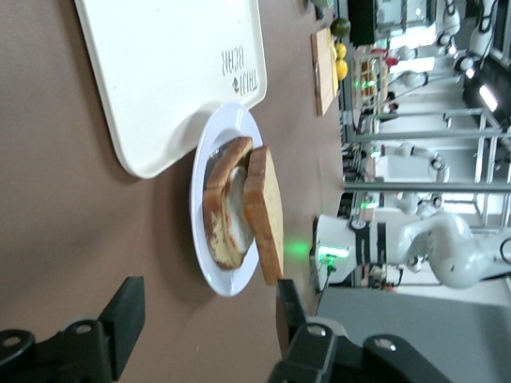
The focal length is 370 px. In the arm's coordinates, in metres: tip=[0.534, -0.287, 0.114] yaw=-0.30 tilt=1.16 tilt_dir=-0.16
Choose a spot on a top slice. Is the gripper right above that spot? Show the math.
Top slice: pixel (266, 213)
Where the gripper would land: (25, 283)
Error right in the picture ≈ 0.194 m
Error up in the picture ≈ 0.027 m
Picture right, in the arm's axes = (cos(yaw), sin(yaw)) = (cos(-0.30), sin(-0.30)) = (0.955, -0.296)
Picture up, in the arm's axes = (-sin(yaw), cos(yaw)) = (0.296, 0.955)
Move = error right · picture right + error up · picture up = 0.194 · (0.955, -0.296) + 0.027 · (0.296, 0.955) = (0.193, -0.032) m
Target = tip + move = (0.534, -0.287) + (0.193, -0.032) = (0.727, -0.319) m
Distance to move = √(0.193² + (-0.032)²) = 0.196 m
Lined up (within 0.02 m)? 0.196 ≥ 0.02, so no
